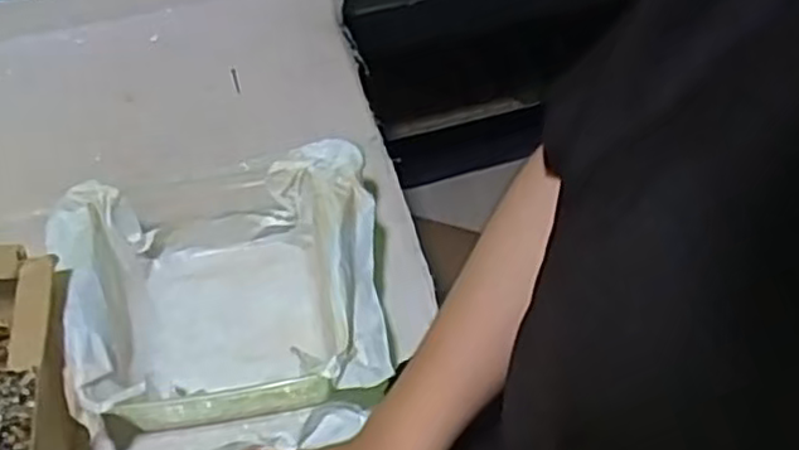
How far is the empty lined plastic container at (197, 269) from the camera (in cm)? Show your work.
Edges: (64, 315), (377, 260)
Real size ≈ 21.6 cm
Size in the image = √((377 − 64)² + (315 − 260)²) = 318 px
Focal length ≈ 820 px
Depth = focal length × real size / size in the image = 820 × 21.6 / 318 = 55.7 cm
